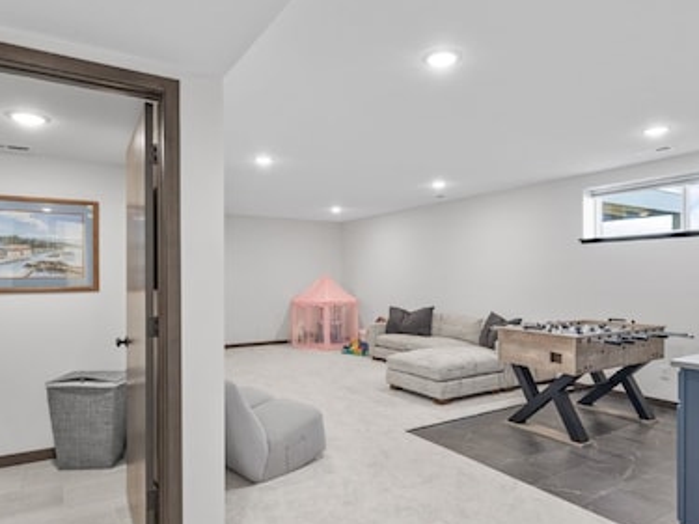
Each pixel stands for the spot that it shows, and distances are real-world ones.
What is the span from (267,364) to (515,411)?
363cm

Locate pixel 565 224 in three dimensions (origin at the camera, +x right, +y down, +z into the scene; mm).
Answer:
(2485, -409, 5589)

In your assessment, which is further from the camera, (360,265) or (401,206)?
(360,265)

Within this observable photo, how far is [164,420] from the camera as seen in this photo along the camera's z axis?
6.13 ft

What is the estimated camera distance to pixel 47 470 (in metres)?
3.04

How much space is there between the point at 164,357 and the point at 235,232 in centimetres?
670

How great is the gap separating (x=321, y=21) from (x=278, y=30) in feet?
0.73

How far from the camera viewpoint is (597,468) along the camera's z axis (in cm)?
309

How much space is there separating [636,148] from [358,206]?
4.15 meters

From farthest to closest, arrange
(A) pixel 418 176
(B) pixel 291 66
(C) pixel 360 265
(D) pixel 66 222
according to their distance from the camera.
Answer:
(C) pixel 360 265, (A) pixel 418 176, (D) pixel 66 222, (B) pixel 291 66

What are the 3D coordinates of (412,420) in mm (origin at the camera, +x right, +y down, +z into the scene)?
(554, 1410, 4148)

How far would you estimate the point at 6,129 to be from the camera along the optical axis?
2.70 metres

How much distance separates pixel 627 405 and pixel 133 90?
5.00m

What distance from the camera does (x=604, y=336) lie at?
3604 mm

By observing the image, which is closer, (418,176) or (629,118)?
(629,118)

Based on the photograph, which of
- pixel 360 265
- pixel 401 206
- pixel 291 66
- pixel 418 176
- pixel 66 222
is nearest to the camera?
pixel 291 66

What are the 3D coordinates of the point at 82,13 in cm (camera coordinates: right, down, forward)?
(-85, -78, 156)

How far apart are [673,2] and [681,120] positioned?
1852 mm

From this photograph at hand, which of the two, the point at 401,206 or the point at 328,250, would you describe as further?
the point at 328,250

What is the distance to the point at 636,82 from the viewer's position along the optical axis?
290 centimetres

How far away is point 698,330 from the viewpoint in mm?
4423

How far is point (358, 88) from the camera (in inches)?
117

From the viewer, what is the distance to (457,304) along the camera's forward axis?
704 cm
